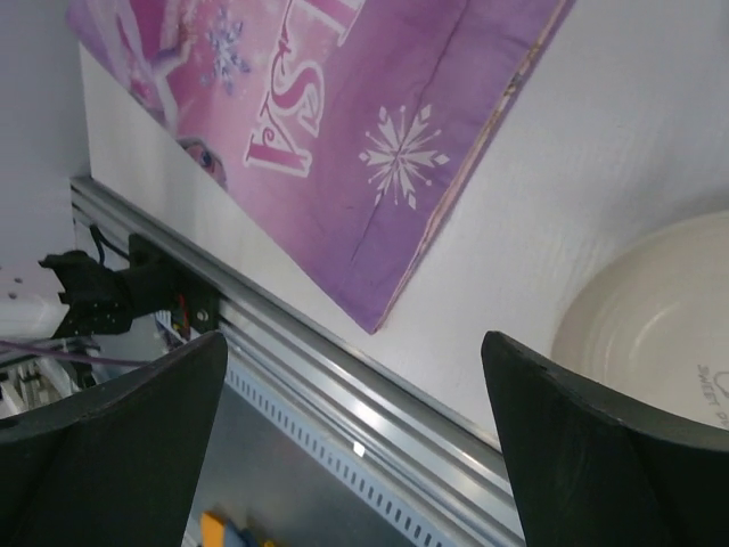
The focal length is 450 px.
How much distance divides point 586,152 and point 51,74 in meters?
0.73

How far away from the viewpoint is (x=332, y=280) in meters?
0.39

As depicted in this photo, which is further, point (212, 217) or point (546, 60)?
point (212, 217)

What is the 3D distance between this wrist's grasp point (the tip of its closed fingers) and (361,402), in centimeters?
27.7

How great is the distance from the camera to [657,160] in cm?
21.9

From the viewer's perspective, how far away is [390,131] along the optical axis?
1.027 ft

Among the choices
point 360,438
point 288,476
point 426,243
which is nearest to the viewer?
point 426,243

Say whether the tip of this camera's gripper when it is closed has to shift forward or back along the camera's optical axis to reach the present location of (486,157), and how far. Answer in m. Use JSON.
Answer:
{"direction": "forward", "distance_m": 0.126}

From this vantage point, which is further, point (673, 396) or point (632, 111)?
point (673, 396)

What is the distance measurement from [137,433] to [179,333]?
0.55 meters

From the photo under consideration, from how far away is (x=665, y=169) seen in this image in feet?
0.72

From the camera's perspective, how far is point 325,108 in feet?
1.12

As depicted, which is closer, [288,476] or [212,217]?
[212,217]

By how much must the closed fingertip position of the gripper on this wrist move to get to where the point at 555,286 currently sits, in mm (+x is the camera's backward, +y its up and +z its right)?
(-120, 15, 119)

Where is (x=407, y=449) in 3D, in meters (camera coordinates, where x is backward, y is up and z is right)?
(-0.388, -0.150, 0.037)

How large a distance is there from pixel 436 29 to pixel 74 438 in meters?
0.28

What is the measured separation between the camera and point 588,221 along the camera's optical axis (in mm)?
248

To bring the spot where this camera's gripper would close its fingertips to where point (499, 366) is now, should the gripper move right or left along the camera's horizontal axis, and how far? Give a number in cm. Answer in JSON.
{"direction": "right", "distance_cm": 4.4}

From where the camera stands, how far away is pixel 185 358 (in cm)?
11.4

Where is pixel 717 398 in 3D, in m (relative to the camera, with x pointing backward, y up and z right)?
(-0.230, -0.063, 0.184)

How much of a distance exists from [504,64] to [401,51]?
0.07 metres

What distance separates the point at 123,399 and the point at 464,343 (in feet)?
0.86

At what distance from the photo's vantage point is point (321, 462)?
47.0 cm

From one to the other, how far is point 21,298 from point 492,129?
0.43 m

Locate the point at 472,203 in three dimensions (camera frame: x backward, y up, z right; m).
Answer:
(-0.290, 0.048, 0.070)

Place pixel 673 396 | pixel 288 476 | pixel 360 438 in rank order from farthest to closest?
pixel 288 476 > pixel 360 438 > pixel 673 396

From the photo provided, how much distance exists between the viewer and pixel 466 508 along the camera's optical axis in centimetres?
36.2
